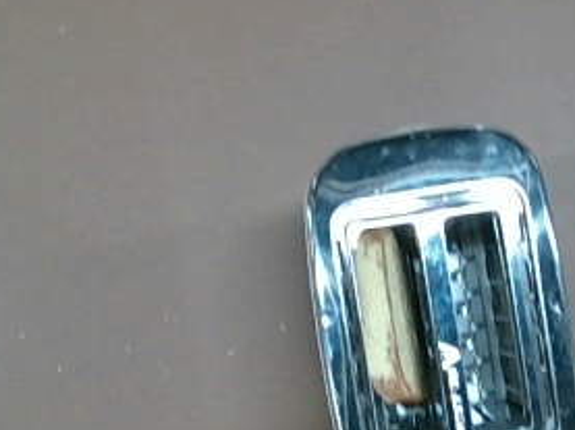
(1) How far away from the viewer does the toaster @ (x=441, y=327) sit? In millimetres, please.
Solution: 478 mm, roughly.
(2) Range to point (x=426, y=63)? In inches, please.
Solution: Close to 26.9 in.
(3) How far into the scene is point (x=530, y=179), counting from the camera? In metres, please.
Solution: 0.486 m.
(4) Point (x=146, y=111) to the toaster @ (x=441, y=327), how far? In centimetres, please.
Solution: Somewhere around 34.2 cm.
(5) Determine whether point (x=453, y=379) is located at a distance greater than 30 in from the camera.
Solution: no
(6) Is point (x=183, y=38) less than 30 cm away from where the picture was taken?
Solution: no
